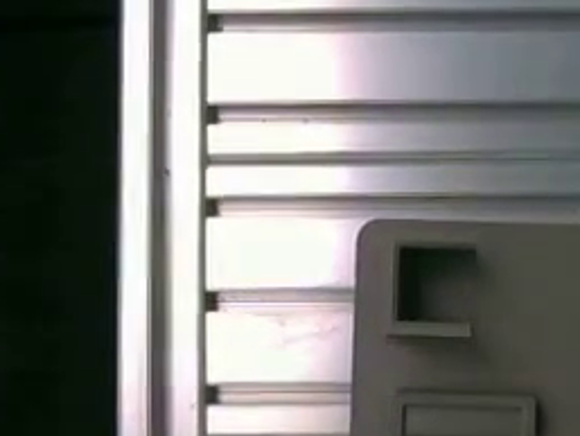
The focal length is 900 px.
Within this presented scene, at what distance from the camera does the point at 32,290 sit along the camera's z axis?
1277mm

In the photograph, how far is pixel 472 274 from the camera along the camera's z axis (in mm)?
368

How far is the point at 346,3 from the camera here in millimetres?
394

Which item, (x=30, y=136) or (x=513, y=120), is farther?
(x=30, y=136)

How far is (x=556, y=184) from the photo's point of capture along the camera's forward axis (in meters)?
0.372

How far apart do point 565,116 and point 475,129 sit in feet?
0.128

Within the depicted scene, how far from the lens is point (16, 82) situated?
130.9cm

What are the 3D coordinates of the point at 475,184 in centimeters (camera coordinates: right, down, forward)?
(7.9, -1.5, 37.8)

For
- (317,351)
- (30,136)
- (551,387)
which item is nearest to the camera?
(551,387)

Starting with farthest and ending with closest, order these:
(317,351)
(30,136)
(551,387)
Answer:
1. (30,136)
2. (317,351)
3. (551,387)

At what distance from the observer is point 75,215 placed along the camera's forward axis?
1279 mm

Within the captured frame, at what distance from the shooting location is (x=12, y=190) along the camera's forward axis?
1296mm

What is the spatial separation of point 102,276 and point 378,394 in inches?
37.01

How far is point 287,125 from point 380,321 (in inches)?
3.67

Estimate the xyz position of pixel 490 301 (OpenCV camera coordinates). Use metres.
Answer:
(0.084, 0.035, 0.365)

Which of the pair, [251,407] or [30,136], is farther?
[30,136]

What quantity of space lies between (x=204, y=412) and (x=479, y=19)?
0.205 m

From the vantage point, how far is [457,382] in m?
0.364

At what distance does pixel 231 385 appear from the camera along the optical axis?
1.264 feet

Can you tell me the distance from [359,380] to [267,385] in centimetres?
4.0

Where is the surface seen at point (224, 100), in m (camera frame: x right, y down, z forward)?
(-0.026, -0.050, 0.397)

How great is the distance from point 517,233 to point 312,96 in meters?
0.106
